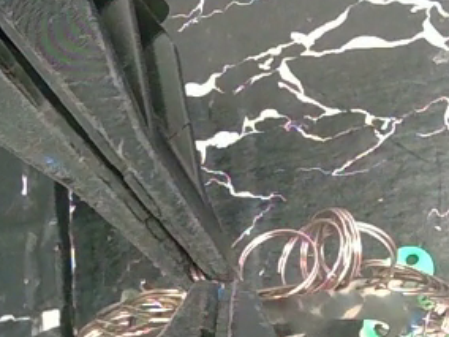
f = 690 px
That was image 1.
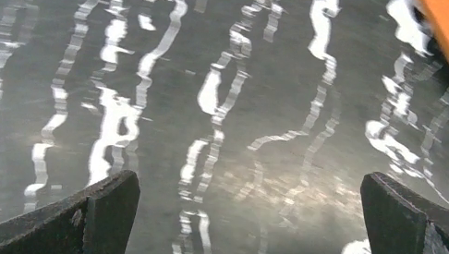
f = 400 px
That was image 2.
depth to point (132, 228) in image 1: 15.8 cm
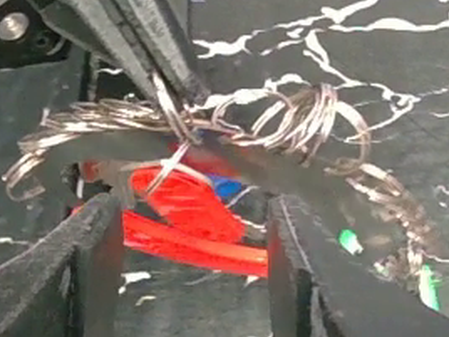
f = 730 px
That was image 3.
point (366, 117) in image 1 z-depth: 33.5 cm
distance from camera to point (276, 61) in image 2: 24.0 cm
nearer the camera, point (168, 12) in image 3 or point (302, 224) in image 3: point (302, 224) in image 3
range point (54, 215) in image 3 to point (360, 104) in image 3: 17.2 cm
